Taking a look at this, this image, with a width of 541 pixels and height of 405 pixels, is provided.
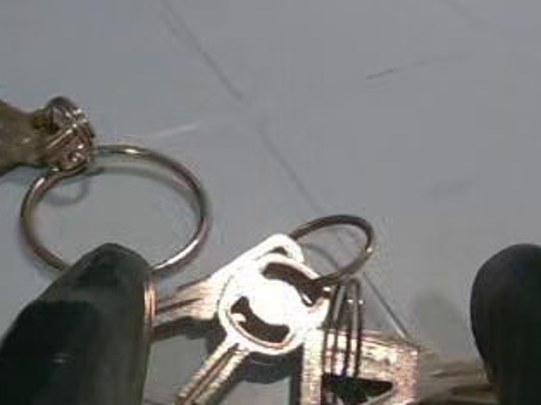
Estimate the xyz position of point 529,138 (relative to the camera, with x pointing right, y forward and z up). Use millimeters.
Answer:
(71, 195, 17)

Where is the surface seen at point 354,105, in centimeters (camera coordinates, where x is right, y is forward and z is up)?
(2.3, 19.7, 2.7)

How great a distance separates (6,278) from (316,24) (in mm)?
140

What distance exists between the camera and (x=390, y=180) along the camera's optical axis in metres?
0.173

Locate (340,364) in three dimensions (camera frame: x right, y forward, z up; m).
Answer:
(0.012, 0.123, -0.029)

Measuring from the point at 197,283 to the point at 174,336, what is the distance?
12 mm

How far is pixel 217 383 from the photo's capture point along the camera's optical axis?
11.9cm

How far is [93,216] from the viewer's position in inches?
5.93

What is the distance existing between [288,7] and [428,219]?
11.1 cm

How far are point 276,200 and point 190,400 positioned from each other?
5.8 centimetres

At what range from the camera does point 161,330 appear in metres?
0.129

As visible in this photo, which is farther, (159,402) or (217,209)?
(217,209)

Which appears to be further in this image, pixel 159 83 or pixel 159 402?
pixel 159 83

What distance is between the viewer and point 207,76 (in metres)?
0.201

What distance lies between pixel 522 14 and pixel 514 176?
0.341ft

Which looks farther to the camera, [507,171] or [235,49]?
[235,49]

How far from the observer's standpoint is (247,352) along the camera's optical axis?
0.124m

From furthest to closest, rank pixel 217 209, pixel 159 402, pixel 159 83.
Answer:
pixel 159 83 > pixel 217 209 > pixel 159 402

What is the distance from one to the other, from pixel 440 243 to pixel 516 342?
2.50 inches

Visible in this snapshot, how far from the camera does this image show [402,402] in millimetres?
119

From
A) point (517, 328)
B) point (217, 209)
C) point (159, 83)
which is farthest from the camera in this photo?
point (159, 83)

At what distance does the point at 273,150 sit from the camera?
0.580 feet

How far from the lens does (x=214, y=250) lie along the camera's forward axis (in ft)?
0.481
